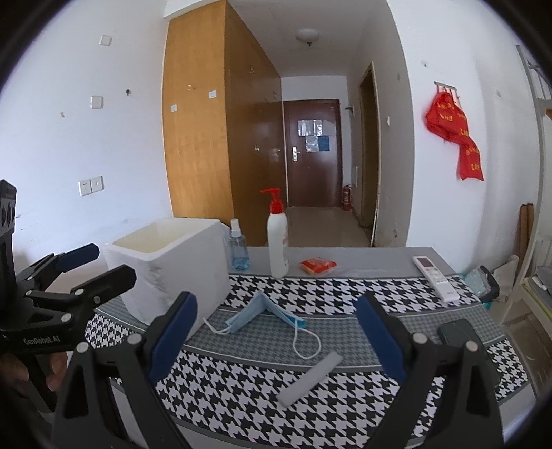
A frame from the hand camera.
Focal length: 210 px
From the lens, the surface at (269, 126) is about 2543mm away.
Between the light blue face mask at (248, 311) and the white pump bottle at (276, 241), the one closer to the camera is the light blue face mask.
Straight-line distance, the white foam box at (165, 269) to the houndstooth cloth at (345, 286): 350mm.
The distance from the camera to the white remote at (435, 276) exceeds that to the pale foam strip at (310, 378) by 150mm.
distance from the small blue spray bottle at (238, 250) to the white remote at (435, 276) is roughly 479mm
